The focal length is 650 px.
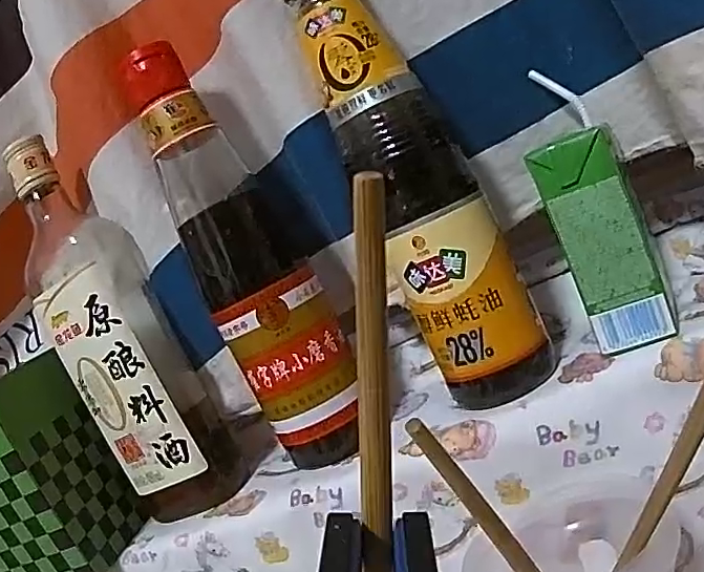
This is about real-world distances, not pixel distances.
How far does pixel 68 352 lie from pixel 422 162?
9.23 inches

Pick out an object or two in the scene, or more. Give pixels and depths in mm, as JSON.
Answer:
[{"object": "green drink carton", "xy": [606, 247], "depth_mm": 287}, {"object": "green checkered box", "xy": [8, 499], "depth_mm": 328}]

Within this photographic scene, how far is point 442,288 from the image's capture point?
1.004 ft

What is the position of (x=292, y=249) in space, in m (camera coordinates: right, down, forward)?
(-0.033, -0.020, 0.354)

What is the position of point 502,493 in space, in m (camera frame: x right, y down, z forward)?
(0.074, 0.102, 0.301)

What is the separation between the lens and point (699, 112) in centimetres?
23.2

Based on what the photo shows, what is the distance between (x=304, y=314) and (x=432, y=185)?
9.8 centimetres

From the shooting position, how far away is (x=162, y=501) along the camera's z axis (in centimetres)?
37.7

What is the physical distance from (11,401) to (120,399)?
6.7cm

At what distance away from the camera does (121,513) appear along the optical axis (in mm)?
376

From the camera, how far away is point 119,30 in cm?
37.1

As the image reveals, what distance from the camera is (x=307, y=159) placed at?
13.74 inches

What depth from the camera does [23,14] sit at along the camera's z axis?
0.361 m

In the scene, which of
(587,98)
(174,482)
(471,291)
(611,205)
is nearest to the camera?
(611,205)

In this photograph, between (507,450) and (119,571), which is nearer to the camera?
(507,450)

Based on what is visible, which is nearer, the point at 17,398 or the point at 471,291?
the point at 471,291

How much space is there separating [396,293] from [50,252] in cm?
20.7

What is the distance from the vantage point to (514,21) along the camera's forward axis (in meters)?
0.327
